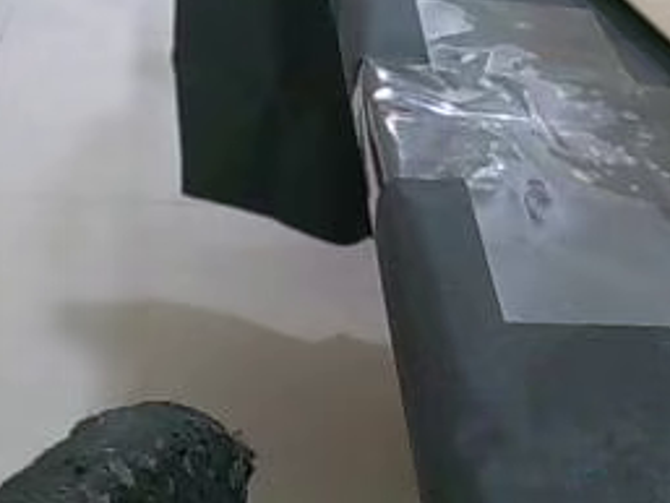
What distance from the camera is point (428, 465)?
0.18 metres

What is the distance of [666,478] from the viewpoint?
16.7cm

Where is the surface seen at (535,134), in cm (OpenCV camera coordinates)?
(5.1, -2.9, 26.2)

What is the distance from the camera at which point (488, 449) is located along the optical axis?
17.4 centimetres

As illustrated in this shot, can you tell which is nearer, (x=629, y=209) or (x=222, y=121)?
(x=629, y=209)

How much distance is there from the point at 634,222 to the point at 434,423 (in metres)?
0.08

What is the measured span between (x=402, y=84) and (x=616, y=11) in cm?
9.3

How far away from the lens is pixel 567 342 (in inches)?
7.70

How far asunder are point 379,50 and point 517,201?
0.08m

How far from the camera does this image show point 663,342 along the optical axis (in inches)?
7.76

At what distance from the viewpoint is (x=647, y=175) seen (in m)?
0.25

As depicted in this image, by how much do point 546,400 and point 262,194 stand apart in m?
0.78

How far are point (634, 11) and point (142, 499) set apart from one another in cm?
28.9

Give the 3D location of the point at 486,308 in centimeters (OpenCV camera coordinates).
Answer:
(3.0, 1.1, 20.4)

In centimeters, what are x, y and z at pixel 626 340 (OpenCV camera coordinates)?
(5.7, 1.7, 19.7)

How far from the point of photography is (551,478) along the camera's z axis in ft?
0.55

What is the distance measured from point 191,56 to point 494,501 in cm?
80.3

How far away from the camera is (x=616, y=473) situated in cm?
16.8

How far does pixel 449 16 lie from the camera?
1.042ft
